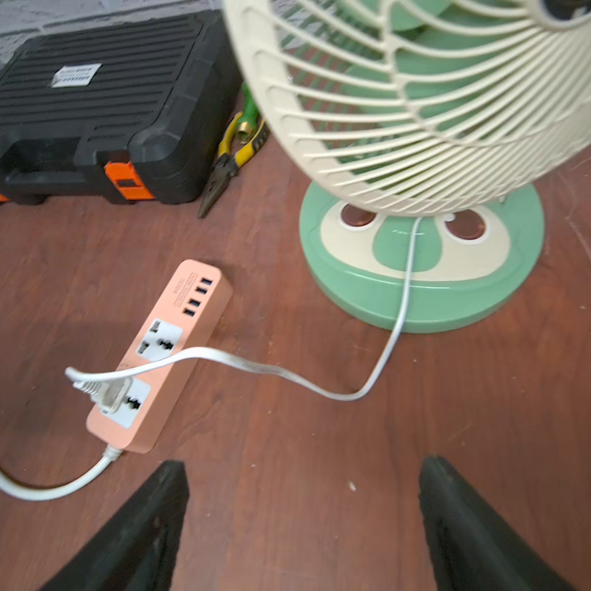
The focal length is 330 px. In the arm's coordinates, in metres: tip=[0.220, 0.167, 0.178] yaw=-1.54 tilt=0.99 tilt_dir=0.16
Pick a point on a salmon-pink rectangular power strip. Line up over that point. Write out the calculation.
Salmon-pink rectangular power strip: at (184, 316)
Going straight down, the gripper lands at: (353, 489)
Error right in the image ≈ -0.142 m
Error up in the image ≈ 0.127 m
Image right, in the arm's axes = (cos(yaw), sin(yaw)) = (cos(-1.54), sin(-1.54)) = (0.031, -1.000)
Image up, in the arm's axes = (-sin(yaw), cos(yaw)) = (1.000, 0.031)
Move = error right × image right + error up × image up = -0.142 × (0.031, -1.000) + 0.127 × (1.000, 0.031) = (0.123, 0.146) m
Goal = tip + move = (0.220, 0.167) + (0.123, 0.146) = (0.343, 0.313) m
Distance to move = √(0.123² + 0.146²) = 0.191 m
Lined up before the move (within 0.02 m)? 0.191 ≥ 0.02, so no
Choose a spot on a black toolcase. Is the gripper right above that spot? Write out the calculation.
Black toolcase: at (118, 134)
Going straight down, the gripper lands at: (353, 489)
Error right in the image ≈ -0.225 m
Error up in the image ≈ 0.313 m
Image right, in the arm's axes = (cos(yaw), sin(yaw)) = (cos(-1.54), sin(-1.54)) = (0.031, -1.000)
Image up, in the arm's axes = (-sin(yaw), cos(yaw)) = (1.000, 0.031)
Move = error right × image right + error up × image up = -0.225 × (0.031, -1.000) + 0.313 × (1.000, 0.031) = (0.306, 0.235) m
Goal = tip + move = (0.220, 0.167) + (0.306, 0.235) = (0.526, 0.402) m
Distance to move = √(0.306² + 0.235²) = 0.386 m
Lined up (within 0.02 m)? 0.386 ≥ 0.02, so no
